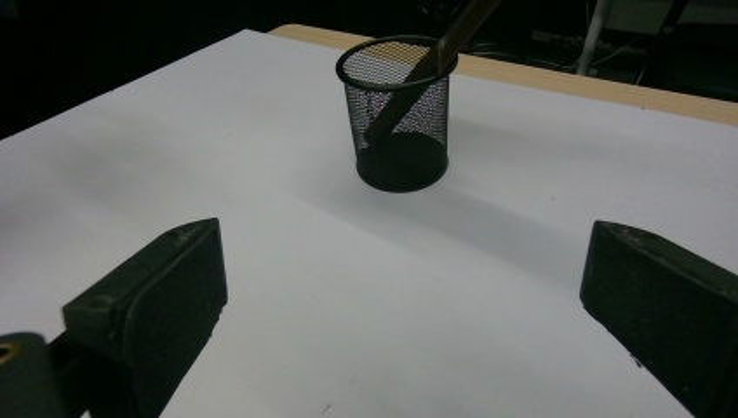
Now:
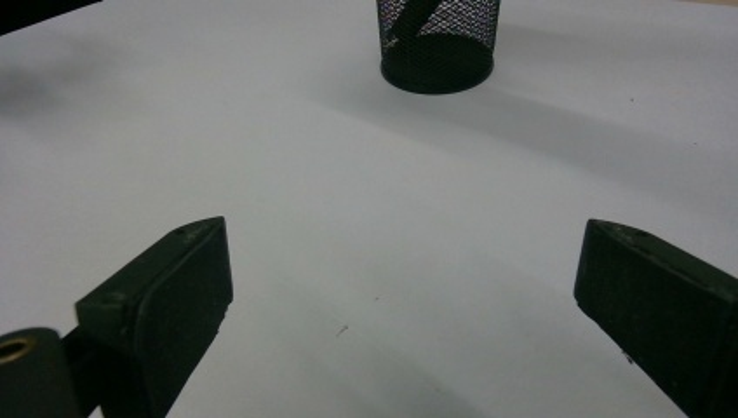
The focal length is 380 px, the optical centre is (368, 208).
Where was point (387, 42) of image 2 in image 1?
[360, 153]
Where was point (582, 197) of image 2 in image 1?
[509, 289]
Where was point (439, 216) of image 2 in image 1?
[401, 309]
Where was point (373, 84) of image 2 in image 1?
[351, 183]
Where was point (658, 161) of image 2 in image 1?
[568, 255]
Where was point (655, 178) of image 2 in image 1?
[564, 271]
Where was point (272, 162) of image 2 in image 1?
[270, 260]
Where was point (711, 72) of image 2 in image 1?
[615, 171]
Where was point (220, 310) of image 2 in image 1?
on the gripper
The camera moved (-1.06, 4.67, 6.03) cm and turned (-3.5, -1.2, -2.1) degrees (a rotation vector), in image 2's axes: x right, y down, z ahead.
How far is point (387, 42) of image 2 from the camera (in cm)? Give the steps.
Match in image 1: (360, 153)
Lens distortion: small
With the camera's turn undone = (360, 153) rotated by (3.5, 1.2, 2.1) degrees = (370, 129)
Disparity in y = 129 - 42 = 87 px
Pixels from centre = 129 - 208 = -79 px
Depth = (focal length · move down - pixels from centre · move ahead) / disparity = (380 · 4.67 - (-79) · 6.03) / 87 = (1774.6 - (-476.37)) / 87 = 2250.97 / 87 = 25.9 cm
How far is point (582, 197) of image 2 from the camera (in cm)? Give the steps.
Match in image 1: (509, 289)
Lens distortion: small
With the camera's turn undone = (509, 289) rotated by (3.5, 1.2, 2.1) degrees = (514, 271)
Disparity in y = 271 - 197 = 74 px
Pixels from centre = 271 - 208 = 63 px
Depth = (focal length · move down - pixels from centre · move ahead) / disparity = (380 · 4.67 - 63 · 6.03) / 74 = (1774.6 - 379.89) / 74 = 1394.71 / 74 = 18.8 cm
